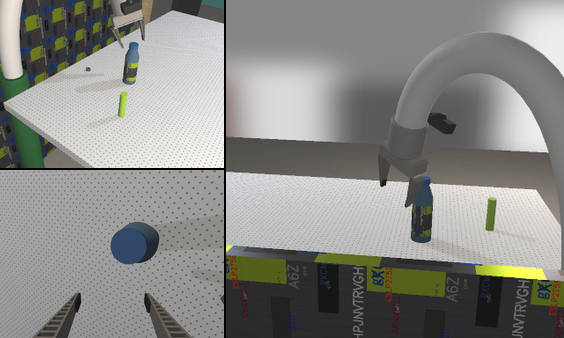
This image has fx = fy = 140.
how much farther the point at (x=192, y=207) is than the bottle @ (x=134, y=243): 107mm
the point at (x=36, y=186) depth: 312mm
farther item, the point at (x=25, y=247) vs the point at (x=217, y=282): the point at (x=25, y=247)
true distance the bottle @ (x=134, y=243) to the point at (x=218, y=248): 180mm
